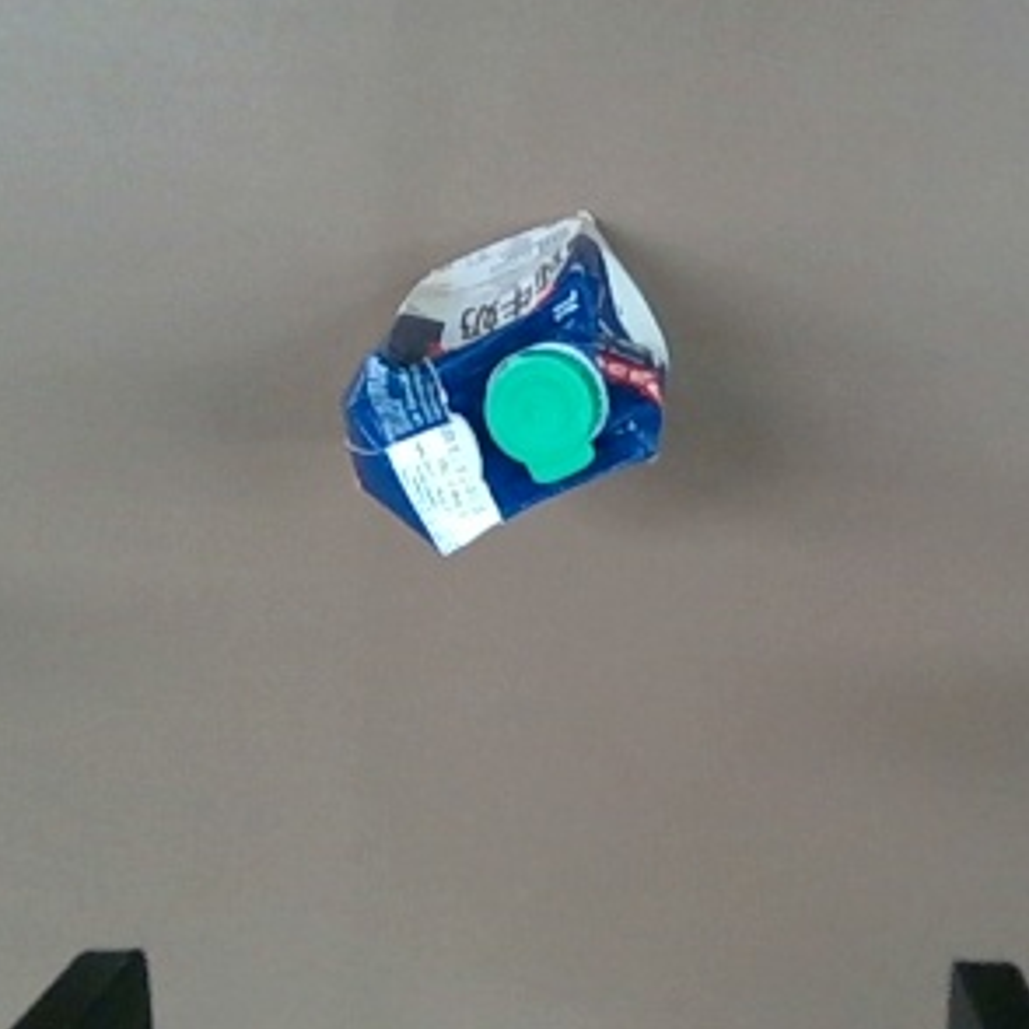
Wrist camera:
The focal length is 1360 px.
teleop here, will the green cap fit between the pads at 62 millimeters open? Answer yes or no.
yes

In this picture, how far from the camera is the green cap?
374 millimeters

